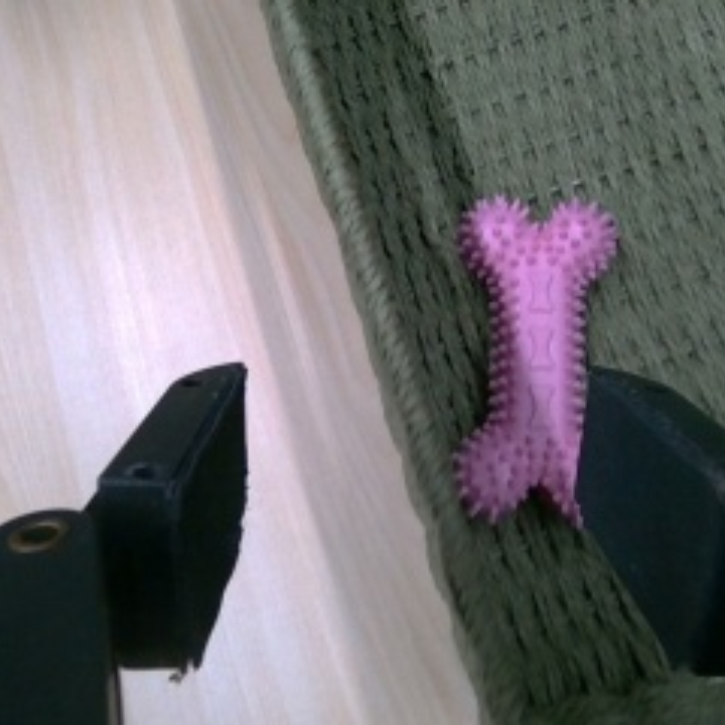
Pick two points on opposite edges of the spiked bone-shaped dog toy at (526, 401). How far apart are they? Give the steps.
Physical span ≈ 9.8 cm
Endpoints: (519, 498), (539, 224)
Span in pixels = √((539 − 519)² + (498 − 224)²) = 275 px
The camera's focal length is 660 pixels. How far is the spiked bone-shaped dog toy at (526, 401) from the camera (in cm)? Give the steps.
Distance = focal length × physical span ÷ span in pixels = 660 × 9.8 ÷ 275 = 23.5 cm
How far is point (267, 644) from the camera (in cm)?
25.2
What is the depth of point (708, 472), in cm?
7.2
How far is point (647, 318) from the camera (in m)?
0.255
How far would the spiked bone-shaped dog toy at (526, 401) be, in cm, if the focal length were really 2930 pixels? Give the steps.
Distance = focal length × physical span ÷ span in pixels = 2930 × 9.8 ÷ 275 = 104.4 cm
